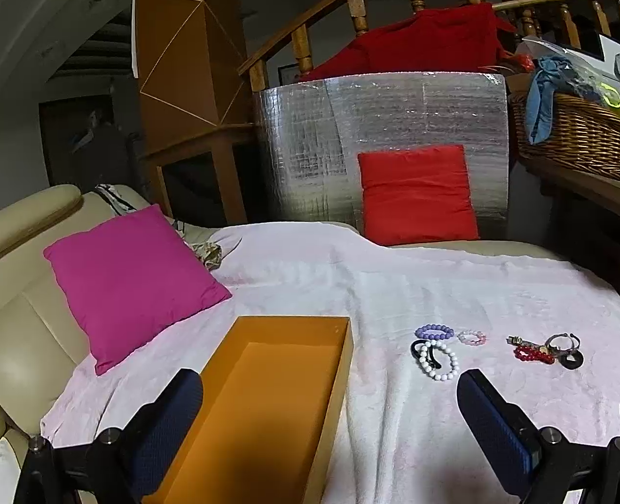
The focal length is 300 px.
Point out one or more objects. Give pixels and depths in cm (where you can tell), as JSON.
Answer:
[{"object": "pink-white blanket", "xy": [426, 292], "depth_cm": 59.1}, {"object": "white bracelet", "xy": [438, 366]}, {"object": "magenta cushion", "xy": [133, 278], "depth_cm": 62.4}, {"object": "cream sofa", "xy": [1, 322]}]

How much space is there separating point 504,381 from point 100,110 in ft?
17.44

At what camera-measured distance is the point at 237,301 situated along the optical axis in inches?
28.29

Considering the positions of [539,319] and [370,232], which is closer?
[539,319]

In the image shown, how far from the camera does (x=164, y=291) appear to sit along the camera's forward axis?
0.65m

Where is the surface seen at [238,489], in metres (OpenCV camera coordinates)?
(-0.091, 0.275, 0.266)

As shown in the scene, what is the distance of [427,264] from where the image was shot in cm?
70.5

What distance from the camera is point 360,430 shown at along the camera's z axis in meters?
0.32

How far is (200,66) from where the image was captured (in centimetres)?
93.9

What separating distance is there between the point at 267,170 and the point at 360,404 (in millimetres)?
1095

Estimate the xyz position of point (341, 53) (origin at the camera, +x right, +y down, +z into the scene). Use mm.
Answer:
(113, -797, 1006)

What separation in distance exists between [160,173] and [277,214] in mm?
562

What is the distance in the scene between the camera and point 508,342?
0.40 m

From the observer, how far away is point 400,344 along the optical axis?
45.4cm

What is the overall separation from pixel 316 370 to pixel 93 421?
17.63 inches

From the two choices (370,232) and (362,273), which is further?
(370,232)

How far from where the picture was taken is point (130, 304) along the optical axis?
588 mm
